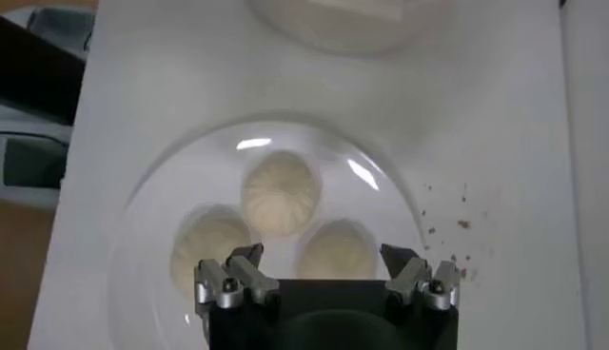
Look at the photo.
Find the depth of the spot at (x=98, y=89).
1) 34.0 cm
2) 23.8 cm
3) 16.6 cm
1) 34.0 cm
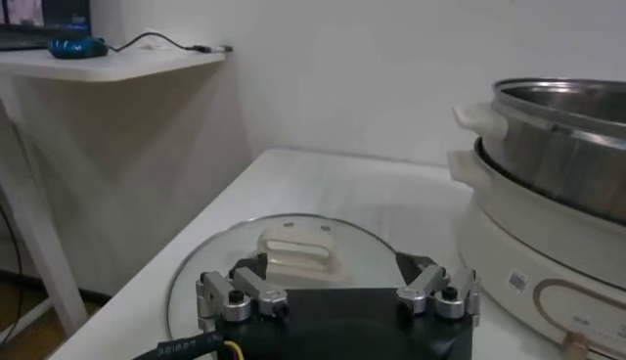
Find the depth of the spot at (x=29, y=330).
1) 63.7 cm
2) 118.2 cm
2) 118.2 cm
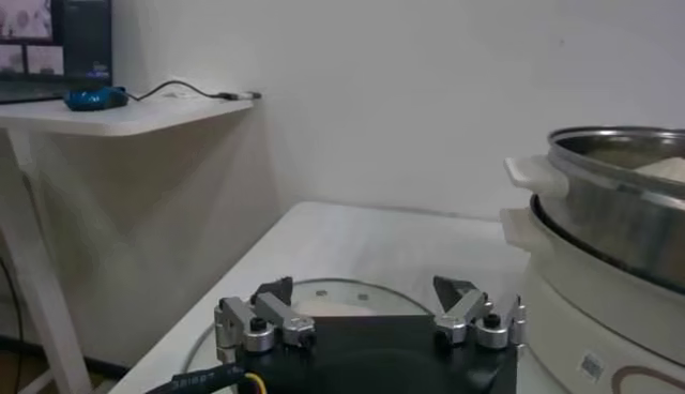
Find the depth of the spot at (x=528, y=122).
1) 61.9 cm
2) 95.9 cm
1) 61.9 cm
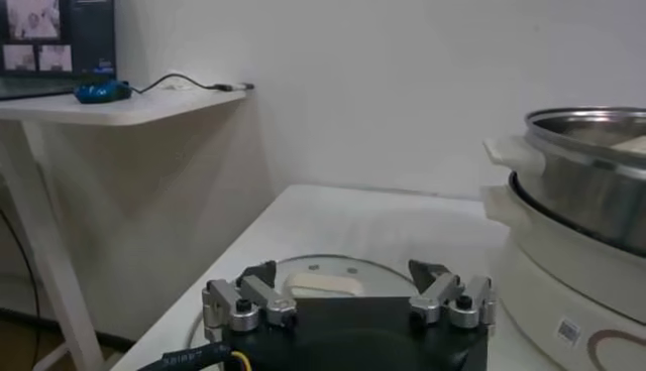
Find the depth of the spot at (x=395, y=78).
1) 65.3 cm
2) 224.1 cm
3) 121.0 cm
1) 65.3 cm
